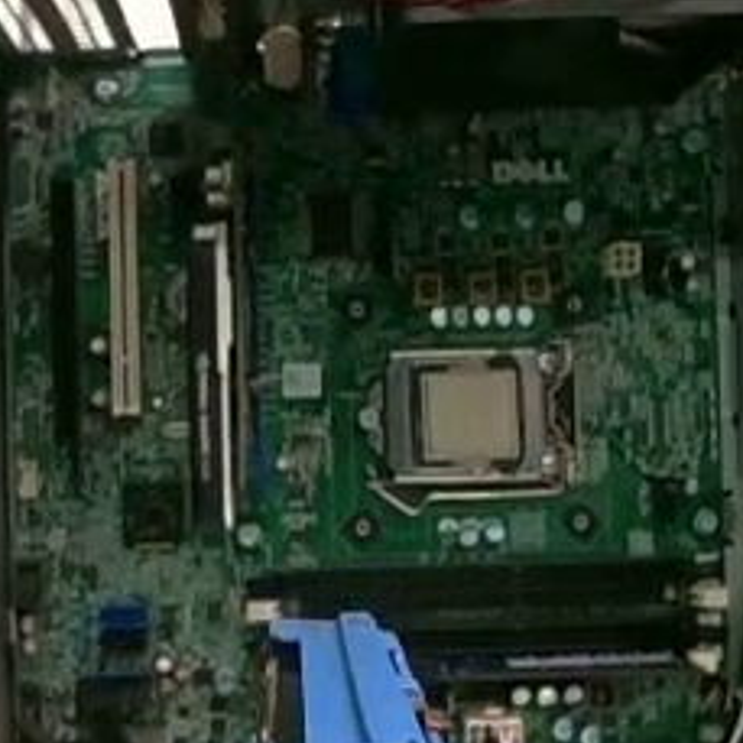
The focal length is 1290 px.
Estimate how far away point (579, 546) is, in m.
0.441
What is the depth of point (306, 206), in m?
0.443
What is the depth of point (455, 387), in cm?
43.7
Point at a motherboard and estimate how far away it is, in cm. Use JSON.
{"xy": [342, 361], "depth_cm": 44.2}
